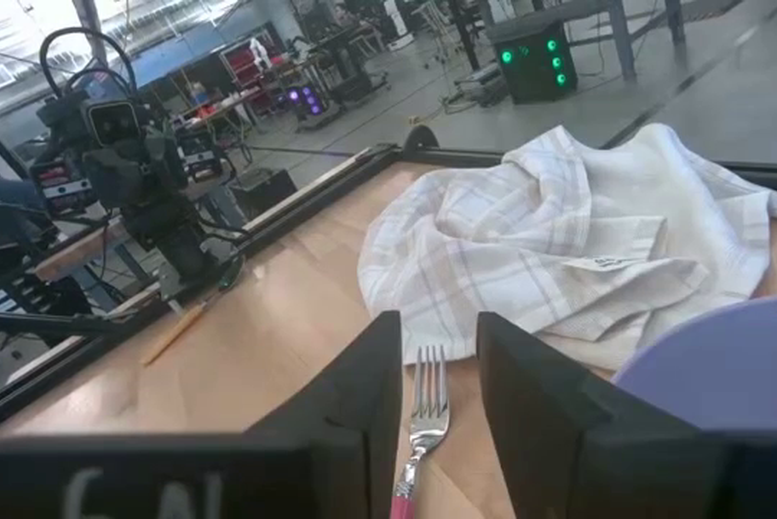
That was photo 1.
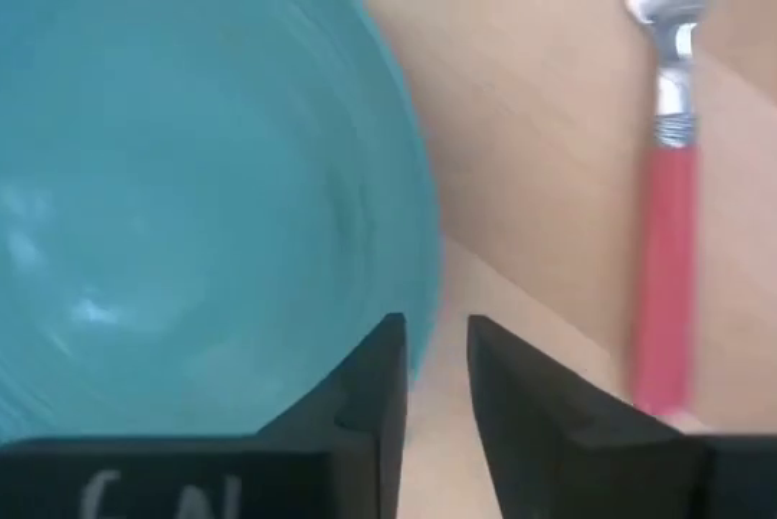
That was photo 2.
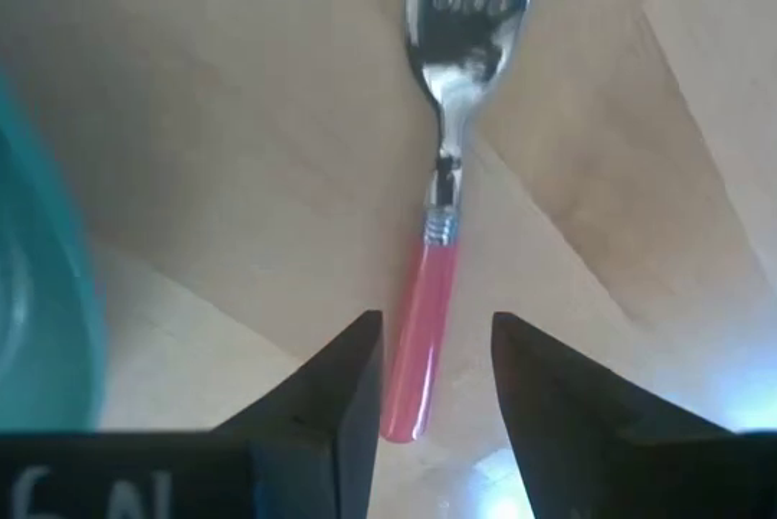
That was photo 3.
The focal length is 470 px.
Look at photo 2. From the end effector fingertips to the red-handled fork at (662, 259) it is 93 millimeters.
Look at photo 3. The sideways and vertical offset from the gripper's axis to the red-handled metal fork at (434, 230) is 1 millimeter to the left and 16 millimeters up.
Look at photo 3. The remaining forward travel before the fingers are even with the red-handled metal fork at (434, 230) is 33 millimeters.
